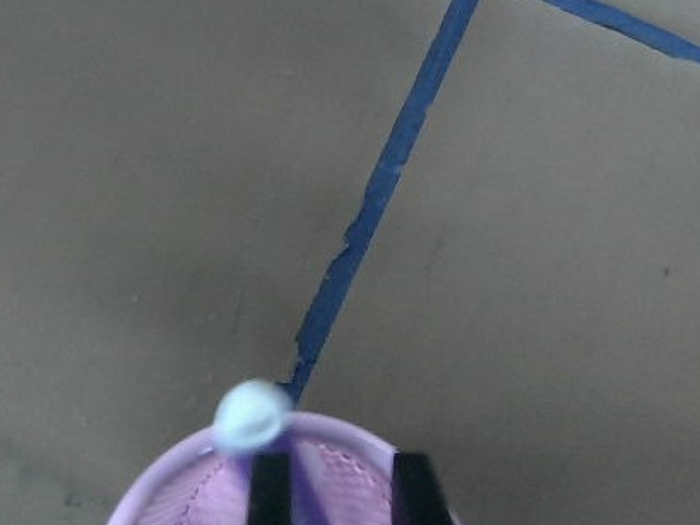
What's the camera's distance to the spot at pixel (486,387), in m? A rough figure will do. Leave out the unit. 0.29
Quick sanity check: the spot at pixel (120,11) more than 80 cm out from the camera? no
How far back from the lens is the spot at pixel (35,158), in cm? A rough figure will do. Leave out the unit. 30
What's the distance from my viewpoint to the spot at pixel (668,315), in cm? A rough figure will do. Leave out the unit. 30
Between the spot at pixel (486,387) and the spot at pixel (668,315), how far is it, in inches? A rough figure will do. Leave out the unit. 3
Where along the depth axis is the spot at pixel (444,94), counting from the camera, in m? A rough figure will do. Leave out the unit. 0.32
